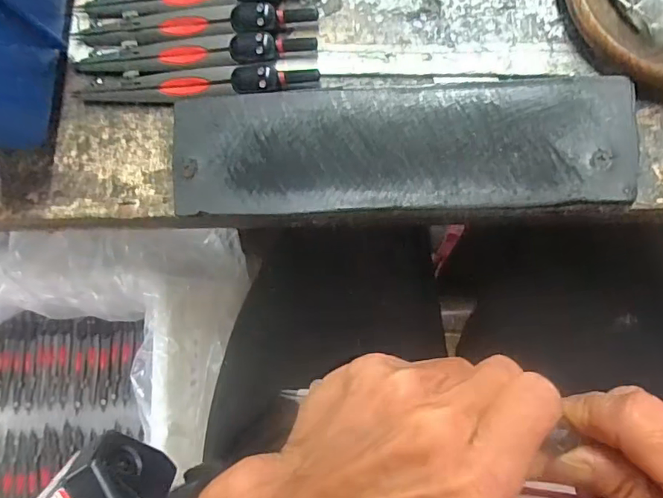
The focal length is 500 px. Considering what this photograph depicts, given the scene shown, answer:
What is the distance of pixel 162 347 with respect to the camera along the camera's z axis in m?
0.397

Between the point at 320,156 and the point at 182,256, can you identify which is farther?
the point at 182,256

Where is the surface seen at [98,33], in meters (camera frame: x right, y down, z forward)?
(-0.124, -0.115, 0.266)

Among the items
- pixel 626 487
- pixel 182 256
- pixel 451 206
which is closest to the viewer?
pixel 626 487

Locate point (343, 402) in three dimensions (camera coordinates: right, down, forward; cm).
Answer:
(0.4, 5.6, 18.0)

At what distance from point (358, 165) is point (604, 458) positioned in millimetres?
151

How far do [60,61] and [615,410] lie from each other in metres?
0.302

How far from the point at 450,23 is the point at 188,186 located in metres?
0.152

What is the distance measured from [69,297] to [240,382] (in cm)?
15.4

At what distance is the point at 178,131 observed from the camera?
9.88 inches

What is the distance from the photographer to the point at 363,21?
253 mm

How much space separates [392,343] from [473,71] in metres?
0.236

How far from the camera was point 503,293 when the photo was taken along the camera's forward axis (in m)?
0.446

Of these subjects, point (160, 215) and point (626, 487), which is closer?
point (626, 487)

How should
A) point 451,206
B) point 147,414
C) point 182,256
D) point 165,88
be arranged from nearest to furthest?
point 451,206 → point 165,88 → point 147,414 → point 182,256

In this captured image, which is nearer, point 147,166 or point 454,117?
point 454,117

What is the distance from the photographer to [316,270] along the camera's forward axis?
0.413 meters

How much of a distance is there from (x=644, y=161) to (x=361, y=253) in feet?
0.740

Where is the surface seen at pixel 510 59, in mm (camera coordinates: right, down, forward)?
(86, -91, 239)

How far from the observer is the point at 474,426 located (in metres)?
0.155

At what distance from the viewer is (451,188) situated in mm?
230

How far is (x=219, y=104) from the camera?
24.8 centimetres

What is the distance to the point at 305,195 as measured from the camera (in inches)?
9.27
